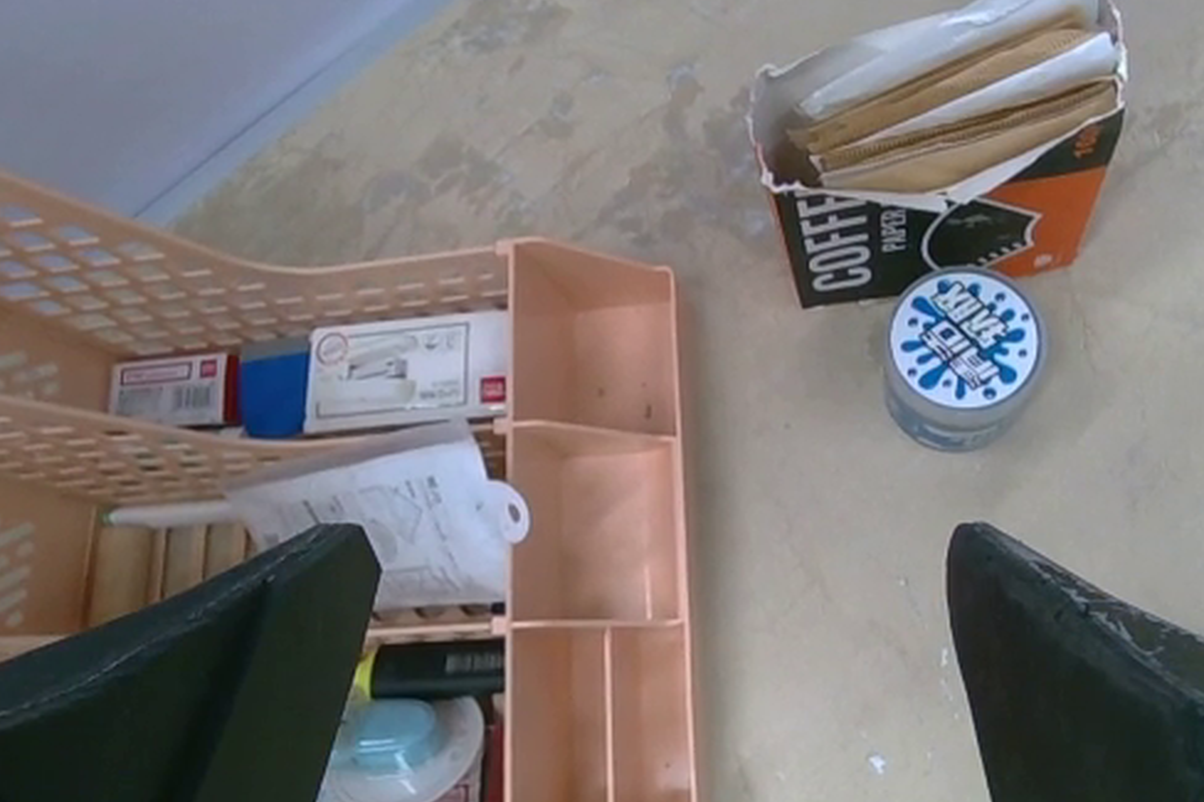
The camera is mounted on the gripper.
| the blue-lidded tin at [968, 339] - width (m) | 0.061 |
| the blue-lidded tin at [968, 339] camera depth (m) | 0.391 |
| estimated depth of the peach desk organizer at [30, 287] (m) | 0.430 |
